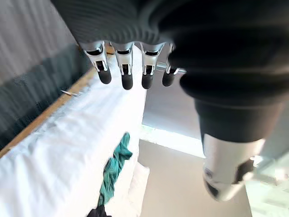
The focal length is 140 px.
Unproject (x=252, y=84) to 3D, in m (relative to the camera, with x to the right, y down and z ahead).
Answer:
(0.046, -0.010, 0.061)

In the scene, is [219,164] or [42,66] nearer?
[219,164]

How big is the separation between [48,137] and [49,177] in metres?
0.129

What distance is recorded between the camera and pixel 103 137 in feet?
1.660

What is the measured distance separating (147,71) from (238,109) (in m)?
0.109

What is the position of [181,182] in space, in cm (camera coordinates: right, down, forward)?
(42.4, 85.0, 156.9)

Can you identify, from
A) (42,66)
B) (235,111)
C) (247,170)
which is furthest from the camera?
(42,66)

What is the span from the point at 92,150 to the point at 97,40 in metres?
0.439

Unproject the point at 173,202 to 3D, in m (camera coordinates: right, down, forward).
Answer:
(0.301, 0.980, 1.417)

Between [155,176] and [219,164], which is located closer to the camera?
[219,164]

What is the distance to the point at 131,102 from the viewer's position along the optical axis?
704 millimetres

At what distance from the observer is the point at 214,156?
0.327ft

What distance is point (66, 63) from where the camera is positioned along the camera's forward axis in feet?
3.197

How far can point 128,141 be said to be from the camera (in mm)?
708

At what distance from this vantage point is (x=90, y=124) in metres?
0.516

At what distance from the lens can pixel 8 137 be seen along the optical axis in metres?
0.725

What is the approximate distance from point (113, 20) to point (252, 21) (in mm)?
56

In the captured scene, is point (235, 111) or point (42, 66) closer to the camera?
point (235, 111)

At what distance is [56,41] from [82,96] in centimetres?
50.4

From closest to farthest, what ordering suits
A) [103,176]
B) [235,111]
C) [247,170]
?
1. [235,111]
2. [247,170]
3. [103,176]

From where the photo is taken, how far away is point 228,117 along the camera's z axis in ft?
0.244

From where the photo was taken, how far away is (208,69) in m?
0.064

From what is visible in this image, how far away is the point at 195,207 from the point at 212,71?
69.27 inches
